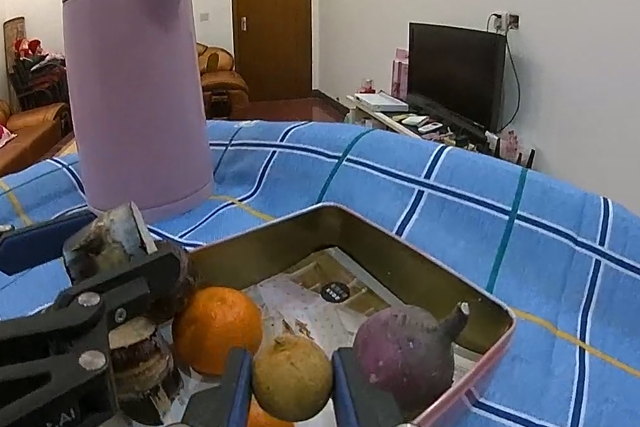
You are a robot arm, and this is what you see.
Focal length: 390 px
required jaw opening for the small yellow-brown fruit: 1.0 inches.
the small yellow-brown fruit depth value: 4.1 inches.
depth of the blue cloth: 8.6 inches.
